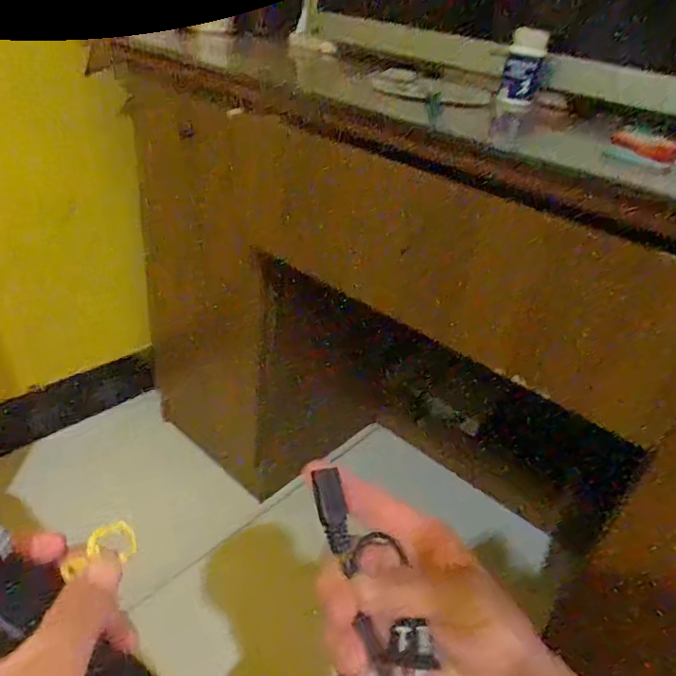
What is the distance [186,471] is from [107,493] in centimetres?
17.4

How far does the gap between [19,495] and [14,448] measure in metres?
0.10

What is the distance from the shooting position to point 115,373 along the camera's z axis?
48.05 inches

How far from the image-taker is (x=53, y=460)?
1.19 metres

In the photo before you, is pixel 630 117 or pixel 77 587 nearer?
pixel 77 587

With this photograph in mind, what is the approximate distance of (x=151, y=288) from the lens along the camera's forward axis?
1.15 m

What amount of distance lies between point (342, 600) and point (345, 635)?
0.01 metres

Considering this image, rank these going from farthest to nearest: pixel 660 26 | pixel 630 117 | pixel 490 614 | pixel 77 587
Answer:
pixel 630 117 → pixel 660 26 → pixel 490 614 → pixel 77 587

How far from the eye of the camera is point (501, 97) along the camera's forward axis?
2.399 ft

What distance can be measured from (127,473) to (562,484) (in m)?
1.00

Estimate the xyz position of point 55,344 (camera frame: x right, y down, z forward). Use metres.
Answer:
(-0.595, 0.013, 1.153)

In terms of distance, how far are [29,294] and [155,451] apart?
428 millimetres

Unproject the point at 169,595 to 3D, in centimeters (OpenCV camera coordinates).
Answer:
(-36.1, 55.1, 117.0)

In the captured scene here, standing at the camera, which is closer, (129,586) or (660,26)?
(660,26)

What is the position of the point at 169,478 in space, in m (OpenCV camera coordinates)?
(-0.386, 0.323, 1.257)

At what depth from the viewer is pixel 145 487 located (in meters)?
1.24

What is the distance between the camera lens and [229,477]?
1227mm

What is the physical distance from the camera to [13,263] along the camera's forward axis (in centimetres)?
106.7

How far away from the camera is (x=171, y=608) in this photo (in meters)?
1.16

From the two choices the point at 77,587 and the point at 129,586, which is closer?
the point at 77,587

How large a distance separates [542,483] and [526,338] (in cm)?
14.9

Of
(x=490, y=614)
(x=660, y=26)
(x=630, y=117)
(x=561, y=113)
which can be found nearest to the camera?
(x=490, y=614)

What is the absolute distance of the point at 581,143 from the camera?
0.74m
